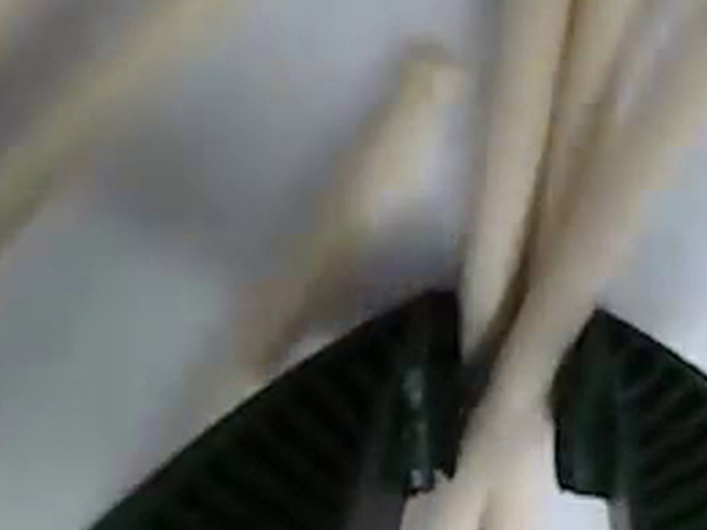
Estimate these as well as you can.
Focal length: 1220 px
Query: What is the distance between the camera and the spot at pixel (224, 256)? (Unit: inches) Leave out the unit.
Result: 5.8
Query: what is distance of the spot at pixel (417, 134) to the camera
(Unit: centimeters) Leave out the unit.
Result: 13.7
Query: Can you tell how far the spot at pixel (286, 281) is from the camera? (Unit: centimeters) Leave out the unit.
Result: 14.8
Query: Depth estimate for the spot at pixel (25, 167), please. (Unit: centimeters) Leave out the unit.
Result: 14.1
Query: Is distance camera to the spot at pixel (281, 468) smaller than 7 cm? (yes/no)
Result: No.
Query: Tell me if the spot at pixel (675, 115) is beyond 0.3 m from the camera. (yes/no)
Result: No.
